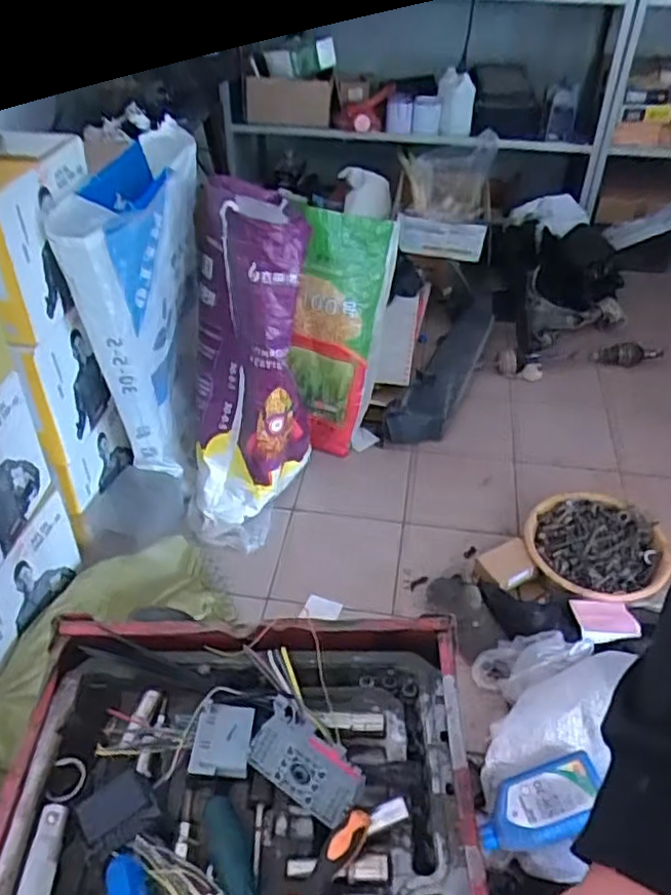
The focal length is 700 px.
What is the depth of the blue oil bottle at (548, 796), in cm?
123.4
